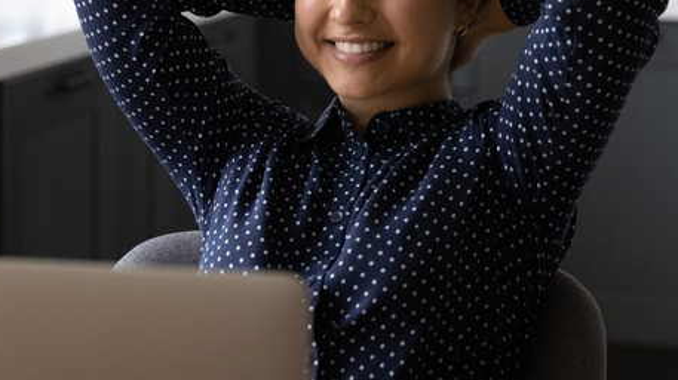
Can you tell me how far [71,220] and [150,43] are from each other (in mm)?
1398

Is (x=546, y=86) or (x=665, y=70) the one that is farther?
(x=665, y=70)

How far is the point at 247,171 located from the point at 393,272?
0.20 meters

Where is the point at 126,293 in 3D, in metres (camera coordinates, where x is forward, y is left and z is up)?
(0.64, 0.10, -0.05)

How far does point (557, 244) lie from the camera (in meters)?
1.32

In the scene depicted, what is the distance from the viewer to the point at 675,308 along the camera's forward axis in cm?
322

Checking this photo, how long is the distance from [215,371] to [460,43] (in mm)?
880

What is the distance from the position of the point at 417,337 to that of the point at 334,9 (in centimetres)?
32

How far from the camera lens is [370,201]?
1.31 metres

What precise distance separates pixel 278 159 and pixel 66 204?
143 centimetres

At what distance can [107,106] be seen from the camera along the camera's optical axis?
9.35 feet

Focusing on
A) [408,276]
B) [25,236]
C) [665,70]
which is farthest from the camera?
[665,70]

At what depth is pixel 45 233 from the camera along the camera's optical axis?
105 inches

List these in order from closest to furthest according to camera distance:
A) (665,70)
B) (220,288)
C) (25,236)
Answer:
1. (220,288)
2. (25,236)
3. (665,70)

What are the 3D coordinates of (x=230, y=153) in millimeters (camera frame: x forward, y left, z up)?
(1420, 110, 37)

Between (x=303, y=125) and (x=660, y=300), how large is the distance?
1.99m

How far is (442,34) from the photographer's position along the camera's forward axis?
1375mm

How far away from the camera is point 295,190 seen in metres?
1.37

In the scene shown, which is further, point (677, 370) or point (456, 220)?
point (677, 370)

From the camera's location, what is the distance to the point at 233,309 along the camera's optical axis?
2.07 feet

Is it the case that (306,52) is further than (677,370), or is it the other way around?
(677,370)

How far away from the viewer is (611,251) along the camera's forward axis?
3.25 m

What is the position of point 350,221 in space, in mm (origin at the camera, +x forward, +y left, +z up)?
(1327, -11, -30)
